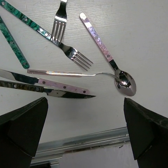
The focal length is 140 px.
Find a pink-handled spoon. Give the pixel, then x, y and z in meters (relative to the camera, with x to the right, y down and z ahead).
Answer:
[101,47], at (0.039, -0.081, 0.302)

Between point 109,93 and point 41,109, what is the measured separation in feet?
0.730

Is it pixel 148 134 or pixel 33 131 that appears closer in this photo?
pixel 148 134

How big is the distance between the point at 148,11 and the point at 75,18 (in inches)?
6.35

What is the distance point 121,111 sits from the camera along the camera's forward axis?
34.5cm

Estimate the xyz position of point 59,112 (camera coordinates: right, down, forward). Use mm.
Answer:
(-58, 67, 330)

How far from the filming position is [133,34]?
303mm

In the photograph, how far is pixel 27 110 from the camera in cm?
10.6

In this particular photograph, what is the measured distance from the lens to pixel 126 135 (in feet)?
1.189

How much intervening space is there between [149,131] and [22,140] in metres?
0.086

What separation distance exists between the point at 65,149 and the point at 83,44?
271 mm

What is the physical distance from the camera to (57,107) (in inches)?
12.86

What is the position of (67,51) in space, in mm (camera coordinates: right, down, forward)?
(-35, -71, 297)

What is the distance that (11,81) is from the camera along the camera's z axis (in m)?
0.303

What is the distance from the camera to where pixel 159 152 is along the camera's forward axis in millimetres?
70

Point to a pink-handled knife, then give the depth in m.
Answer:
(56, 84), 0.310 m

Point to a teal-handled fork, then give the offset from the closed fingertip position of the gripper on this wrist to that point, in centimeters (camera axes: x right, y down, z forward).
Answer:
[36, 29], offset (-9.5, -12.8, 12.8)

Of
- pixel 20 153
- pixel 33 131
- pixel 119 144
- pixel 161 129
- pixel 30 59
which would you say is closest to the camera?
pixel 161 129

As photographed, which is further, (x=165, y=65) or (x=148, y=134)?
(x=165, y=65)

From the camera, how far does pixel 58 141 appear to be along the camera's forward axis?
35.4 centimetres
